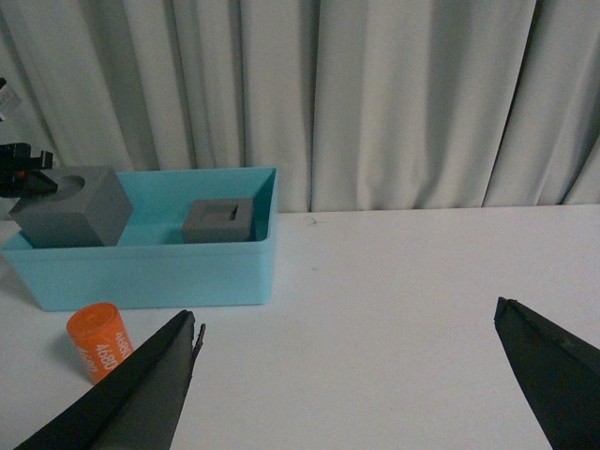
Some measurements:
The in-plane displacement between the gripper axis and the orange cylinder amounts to 0.198 meters to the left and 0.186 meters down.
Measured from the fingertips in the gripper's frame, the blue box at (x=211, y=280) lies 0.119 meters to the left, 0.215 meters down and 0.290 meters forward.
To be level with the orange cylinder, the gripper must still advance 0.174 meters.
